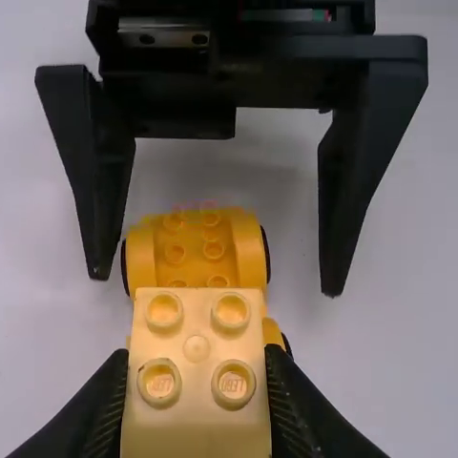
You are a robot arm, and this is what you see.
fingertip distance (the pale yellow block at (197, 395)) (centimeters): 1.5
